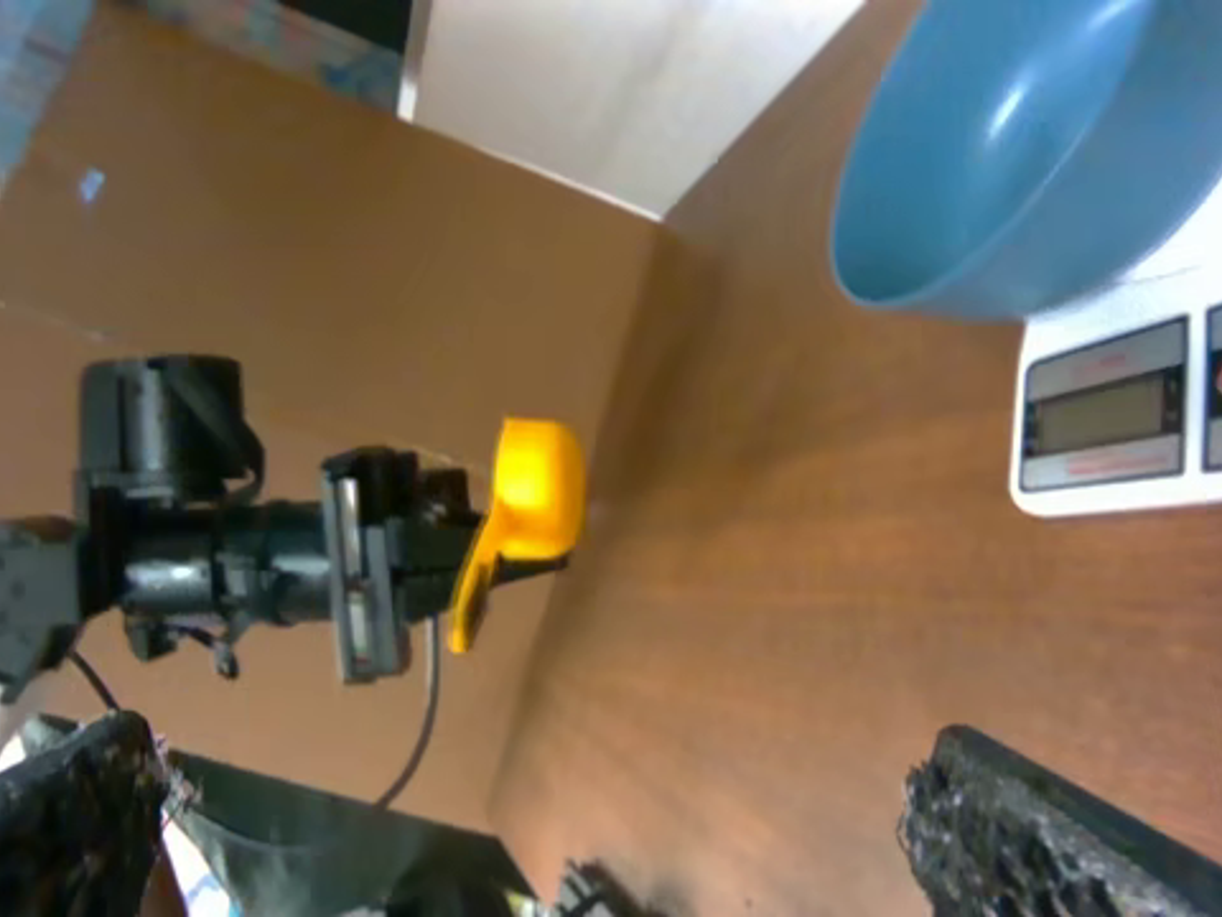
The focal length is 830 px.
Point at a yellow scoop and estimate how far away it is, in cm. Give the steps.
Pixel: (530, 531)
Edges: (480, 529), (566, 554)
Span in the image = √((566 - 480)² + (554 - 529)²) = 90 px
Real span ≈ 4.2 cm
Depth = focal length × real span / span in the image = 830 × 4.2 / 90 = 38.7 cm
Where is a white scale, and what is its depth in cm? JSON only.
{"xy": [1197, 370], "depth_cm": 26.1}
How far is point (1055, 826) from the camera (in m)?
0.071
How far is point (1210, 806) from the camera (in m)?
0.235
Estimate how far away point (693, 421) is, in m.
0.729
